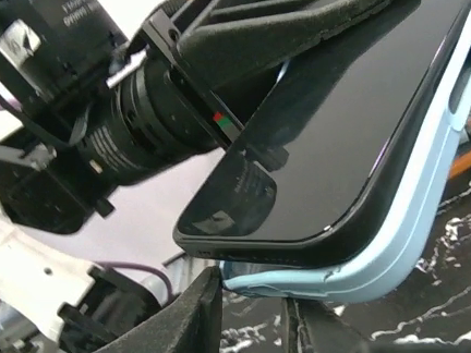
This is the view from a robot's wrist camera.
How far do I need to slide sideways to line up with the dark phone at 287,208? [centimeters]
right 1.0 centimeters

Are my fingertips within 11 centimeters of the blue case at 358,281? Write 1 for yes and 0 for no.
1

